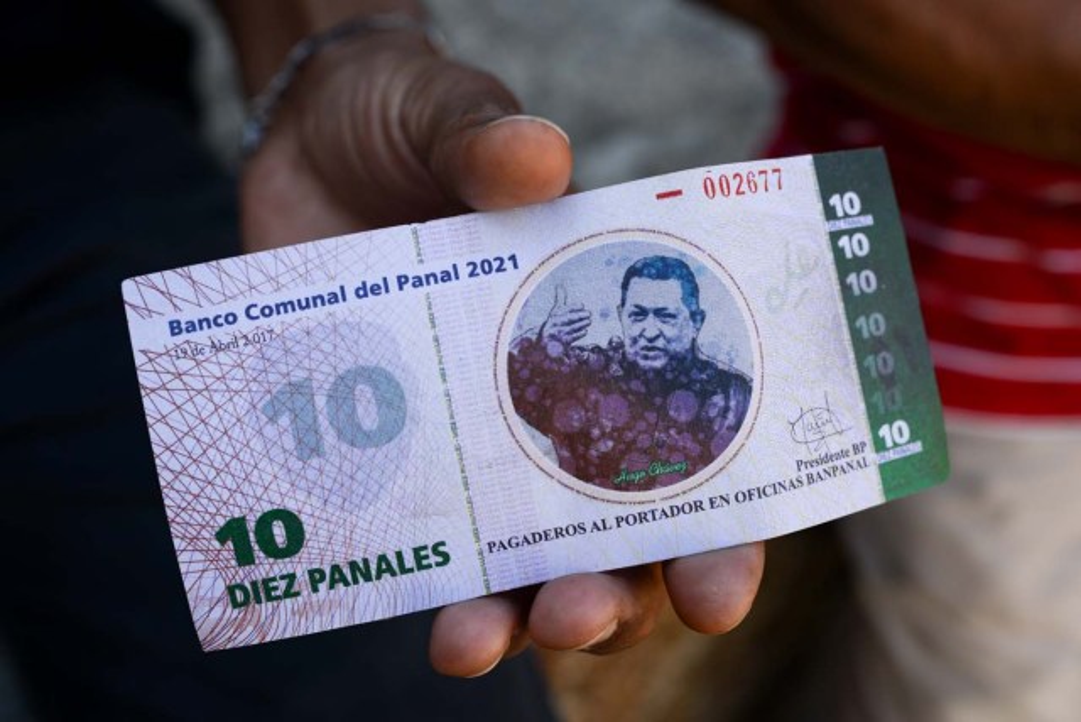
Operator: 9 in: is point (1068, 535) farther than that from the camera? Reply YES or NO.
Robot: YES.
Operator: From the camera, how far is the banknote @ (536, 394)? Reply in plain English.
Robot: The camera is separated from the banknote @ (536, 394) by 30.2 cm.
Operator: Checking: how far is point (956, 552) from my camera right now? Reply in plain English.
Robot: From where the picture was taken, point (956, 552) is about 39.3 cm away.
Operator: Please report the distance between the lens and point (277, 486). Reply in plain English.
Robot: Looking through the camera, point (277, 486) is about 29.8 cm away.
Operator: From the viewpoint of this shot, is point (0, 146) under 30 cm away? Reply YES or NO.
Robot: NO.
